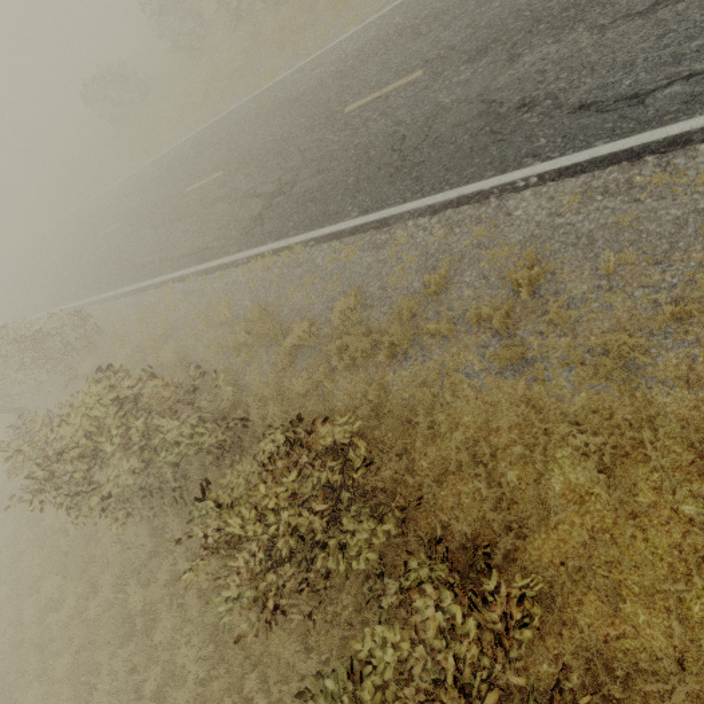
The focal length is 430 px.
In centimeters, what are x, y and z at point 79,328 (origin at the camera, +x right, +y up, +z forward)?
(-973, 82, 1519)

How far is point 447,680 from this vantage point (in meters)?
3.39

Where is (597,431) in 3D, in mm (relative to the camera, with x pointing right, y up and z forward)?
(3101, -1012, 5428)

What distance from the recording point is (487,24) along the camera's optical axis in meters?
9.08

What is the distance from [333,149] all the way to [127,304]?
965 centimetres

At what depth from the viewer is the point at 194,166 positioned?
16.0 metres

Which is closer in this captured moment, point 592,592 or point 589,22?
point 592,592

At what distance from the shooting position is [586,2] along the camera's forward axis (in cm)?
771

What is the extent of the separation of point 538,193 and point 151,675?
10.9m

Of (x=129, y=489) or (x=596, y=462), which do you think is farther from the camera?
(x=129, y=489)

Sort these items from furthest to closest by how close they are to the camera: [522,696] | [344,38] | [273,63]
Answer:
[273,63] > [344,38] > [522,696]

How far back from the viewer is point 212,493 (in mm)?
5141

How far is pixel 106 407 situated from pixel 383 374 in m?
5.21

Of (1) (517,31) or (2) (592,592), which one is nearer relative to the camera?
(2) (592,592)

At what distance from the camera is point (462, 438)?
237 inches

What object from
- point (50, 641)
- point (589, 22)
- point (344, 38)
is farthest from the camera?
point (344, 38)

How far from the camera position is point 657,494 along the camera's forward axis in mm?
4841

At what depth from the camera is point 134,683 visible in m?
8.20

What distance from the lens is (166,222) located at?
15579 mm

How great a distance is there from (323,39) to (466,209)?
33.5 ft
